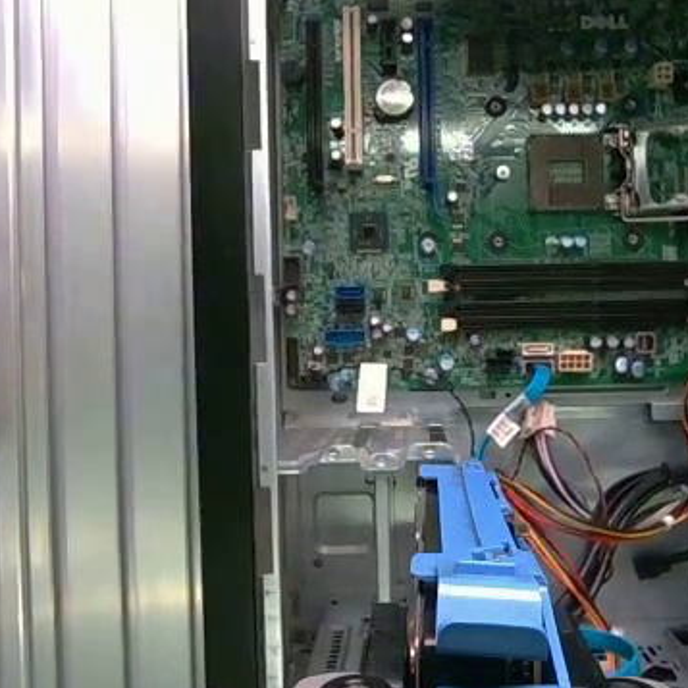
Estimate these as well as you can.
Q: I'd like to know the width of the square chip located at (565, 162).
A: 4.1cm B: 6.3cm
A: A
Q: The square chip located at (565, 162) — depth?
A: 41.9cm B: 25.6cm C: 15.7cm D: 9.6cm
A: A
